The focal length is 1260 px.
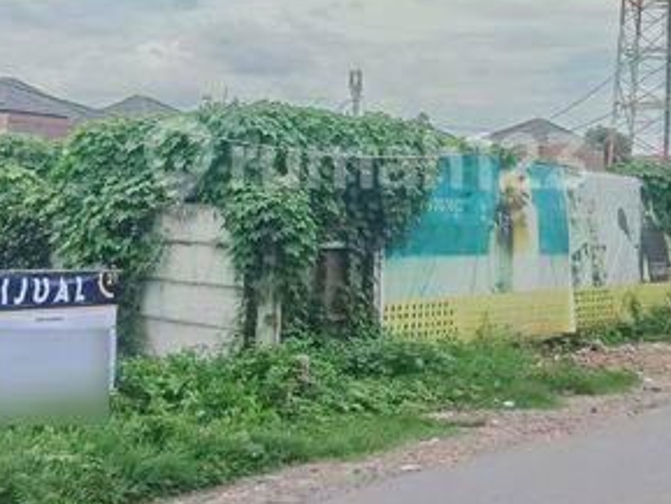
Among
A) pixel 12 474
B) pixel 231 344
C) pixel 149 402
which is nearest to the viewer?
pixel 12 474

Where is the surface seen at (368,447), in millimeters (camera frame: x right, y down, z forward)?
(251, 1481, 9748)

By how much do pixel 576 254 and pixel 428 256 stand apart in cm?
367

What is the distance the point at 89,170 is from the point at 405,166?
11.2ft

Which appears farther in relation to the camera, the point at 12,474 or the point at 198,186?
the point at 198,186

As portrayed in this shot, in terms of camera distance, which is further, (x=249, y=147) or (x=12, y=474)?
(x=249, y=147)

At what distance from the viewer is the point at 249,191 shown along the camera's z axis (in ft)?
39.7

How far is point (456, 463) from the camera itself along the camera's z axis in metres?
9.27

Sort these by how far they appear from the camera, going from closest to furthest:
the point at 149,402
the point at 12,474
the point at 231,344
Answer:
the point at 12,474 < the point at 149,402 < the point at 231,344

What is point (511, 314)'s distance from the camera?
51.5 feet

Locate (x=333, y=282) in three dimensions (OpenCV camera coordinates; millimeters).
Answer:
(-21, 312, 13265)

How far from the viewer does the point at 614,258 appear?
18513mm

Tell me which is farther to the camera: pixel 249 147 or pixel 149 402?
pixel 249 147

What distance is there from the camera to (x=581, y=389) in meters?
13.2

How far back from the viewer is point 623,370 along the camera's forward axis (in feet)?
48.5

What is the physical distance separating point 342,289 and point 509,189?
3433mm

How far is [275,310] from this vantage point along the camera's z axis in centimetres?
1229

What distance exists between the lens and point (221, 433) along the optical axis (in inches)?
360

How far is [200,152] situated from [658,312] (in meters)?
9.29

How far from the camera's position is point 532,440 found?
405 inches

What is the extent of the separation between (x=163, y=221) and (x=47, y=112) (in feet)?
106

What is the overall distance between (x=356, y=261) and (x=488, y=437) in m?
3.56

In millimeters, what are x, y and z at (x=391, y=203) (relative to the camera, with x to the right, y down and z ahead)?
(608, -532, 13706)
